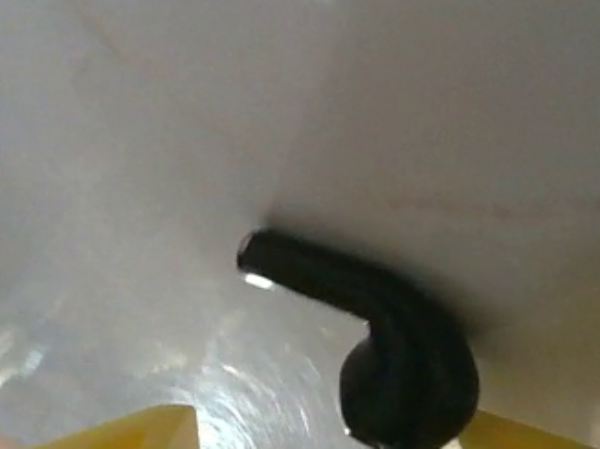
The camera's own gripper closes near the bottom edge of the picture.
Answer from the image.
<question>How far are you from the loose earbud at (386, 338)? Measure from the fingertips. (in centimetres) A rough figure will do. Use a full sentence.</question>
<answer>The distance separating the loose earbud at (386, 338) from the fingertips is 2 centimetres.</answer>
